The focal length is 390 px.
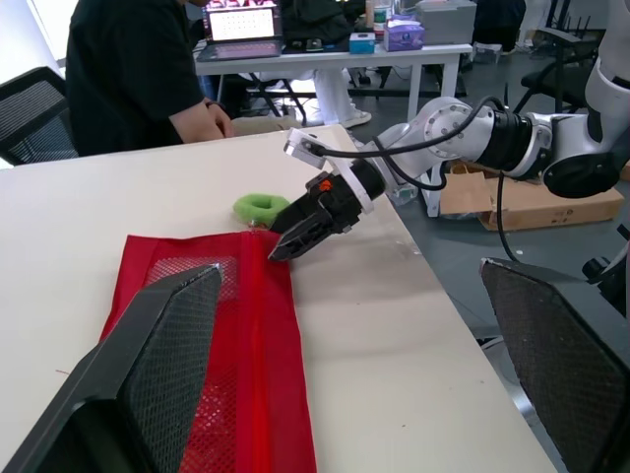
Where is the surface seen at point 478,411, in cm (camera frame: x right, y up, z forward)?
(11.9, -12.7, 28.4)

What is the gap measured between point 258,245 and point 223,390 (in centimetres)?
15.6

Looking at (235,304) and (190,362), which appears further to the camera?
(235,304)

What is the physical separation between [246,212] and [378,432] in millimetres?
282

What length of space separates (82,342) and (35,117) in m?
0.877

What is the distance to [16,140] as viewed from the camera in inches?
34.53

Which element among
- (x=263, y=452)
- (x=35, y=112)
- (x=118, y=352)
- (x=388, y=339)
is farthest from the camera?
(x=35, y=112)

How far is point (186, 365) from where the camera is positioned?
77 millimetres

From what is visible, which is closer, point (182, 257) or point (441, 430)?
point (441, 430)

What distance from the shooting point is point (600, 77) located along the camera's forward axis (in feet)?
1.067

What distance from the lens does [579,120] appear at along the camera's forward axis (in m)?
0.370

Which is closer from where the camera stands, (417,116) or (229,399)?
(229,399)

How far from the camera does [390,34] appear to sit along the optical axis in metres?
1.215

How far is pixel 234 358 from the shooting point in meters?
0.305

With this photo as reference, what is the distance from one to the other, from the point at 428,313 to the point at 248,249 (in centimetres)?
18.6

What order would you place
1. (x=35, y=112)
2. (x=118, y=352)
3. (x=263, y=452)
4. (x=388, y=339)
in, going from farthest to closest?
1. (x=35, y=112)
2. (x=388, y=339)
3. (x=263, y=452)
4. (x=118, y=352)

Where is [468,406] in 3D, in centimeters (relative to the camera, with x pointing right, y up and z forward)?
(11.2, -12.5, 28.7)

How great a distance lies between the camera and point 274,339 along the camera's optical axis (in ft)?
1.061

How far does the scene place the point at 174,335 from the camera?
0.237 ft

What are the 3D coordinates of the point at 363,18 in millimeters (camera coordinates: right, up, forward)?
(174, 834, 1443)

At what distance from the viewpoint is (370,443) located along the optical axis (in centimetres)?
26.6

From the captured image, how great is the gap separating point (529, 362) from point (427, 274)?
318 millimetres

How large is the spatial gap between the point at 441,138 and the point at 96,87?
756 millimetres
